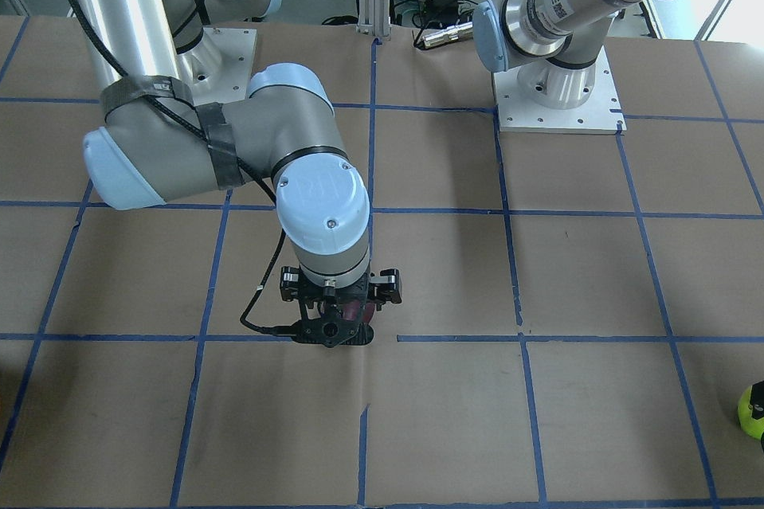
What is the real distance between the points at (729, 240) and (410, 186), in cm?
57.2
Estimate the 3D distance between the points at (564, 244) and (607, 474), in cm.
37.1
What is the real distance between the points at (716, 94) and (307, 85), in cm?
98.2
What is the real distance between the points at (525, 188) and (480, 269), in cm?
19.3
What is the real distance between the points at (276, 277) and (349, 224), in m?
0.472
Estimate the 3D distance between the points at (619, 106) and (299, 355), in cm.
79.2
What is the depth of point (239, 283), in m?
0.896
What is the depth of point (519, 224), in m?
0.975
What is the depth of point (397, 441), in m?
0.775
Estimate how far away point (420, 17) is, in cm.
219.9
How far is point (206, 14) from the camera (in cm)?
95.0
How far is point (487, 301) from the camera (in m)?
0.897
